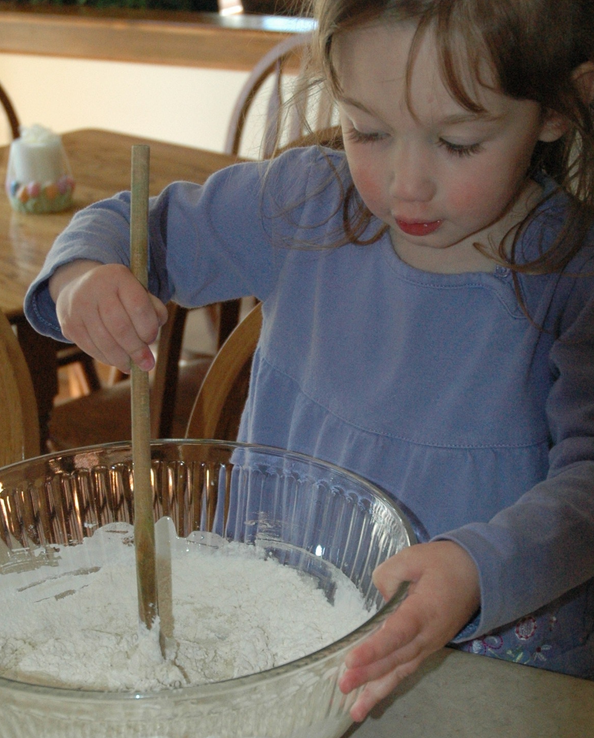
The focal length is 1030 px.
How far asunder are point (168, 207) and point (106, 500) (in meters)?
0.34

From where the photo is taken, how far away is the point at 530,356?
33.8 inches

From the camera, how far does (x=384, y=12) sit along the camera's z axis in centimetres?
71

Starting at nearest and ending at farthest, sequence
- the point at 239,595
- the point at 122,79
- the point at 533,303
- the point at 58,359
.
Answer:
the point at 239,595, the point at 533,303, the point at 58,359, the point at 122,79

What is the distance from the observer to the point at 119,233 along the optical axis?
0.90 m

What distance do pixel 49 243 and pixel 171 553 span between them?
98cm

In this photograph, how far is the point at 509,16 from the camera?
712mm

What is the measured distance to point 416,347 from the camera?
0.90 m

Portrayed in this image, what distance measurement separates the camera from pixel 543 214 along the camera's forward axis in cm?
87

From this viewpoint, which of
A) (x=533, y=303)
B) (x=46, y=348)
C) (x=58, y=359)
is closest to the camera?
(x=533, y=303)

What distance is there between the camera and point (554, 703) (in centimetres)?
60

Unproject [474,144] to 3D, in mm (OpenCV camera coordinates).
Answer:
(125, -158, 724)

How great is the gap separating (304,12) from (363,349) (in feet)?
1.05

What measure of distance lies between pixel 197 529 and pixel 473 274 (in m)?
0.32

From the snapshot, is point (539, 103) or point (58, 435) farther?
point (58, 435)

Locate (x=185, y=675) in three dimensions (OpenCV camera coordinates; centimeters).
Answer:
(-6, 17, 59)

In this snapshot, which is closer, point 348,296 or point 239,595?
point 239,595

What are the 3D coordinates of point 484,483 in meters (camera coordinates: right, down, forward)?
(0.16, 0.10, 0.87)

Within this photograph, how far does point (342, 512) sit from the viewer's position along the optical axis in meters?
0.70

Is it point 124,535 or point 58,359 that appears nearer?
point 124,535

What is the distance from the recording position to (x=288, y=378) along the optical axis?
956mm

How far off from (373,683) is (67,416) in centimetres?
126

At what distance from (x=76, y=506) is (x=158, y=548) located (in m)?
0.06
